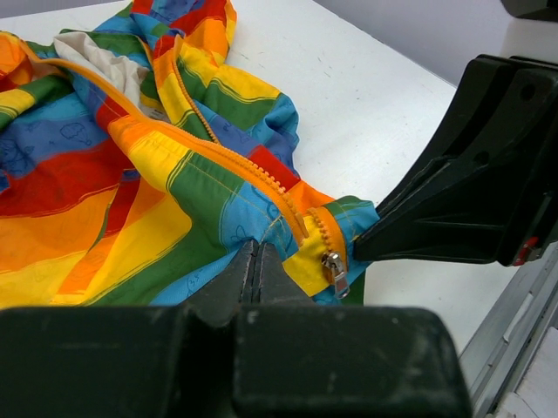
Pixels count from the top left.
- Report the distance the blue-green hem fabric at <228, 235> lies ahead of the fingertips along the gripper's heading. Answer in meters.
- roughly 0.008 meters
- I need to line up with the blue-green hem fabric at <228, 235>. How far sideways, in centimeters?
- left: 1.4 centimeters
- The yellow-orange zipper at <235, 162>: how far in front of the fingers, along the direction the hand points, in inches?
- roughly 1.6 inches
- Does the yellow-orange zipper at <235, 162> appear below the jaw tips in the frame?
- no
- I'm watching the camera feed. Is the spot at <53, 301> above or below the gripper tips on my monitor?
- below
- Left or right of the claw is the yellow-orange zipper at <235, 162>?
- left
